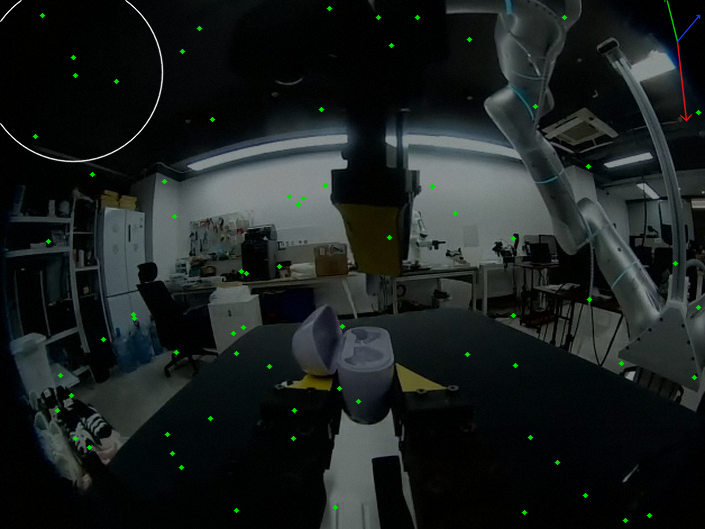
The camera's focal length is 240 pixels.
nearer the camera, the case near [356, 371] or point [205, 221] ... the case near [356, 371]
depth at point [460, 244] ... 308 cm
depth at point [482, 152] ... 315 cm
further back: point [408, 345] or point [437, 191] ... point [437, 191]
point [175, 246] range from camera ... 304 cm
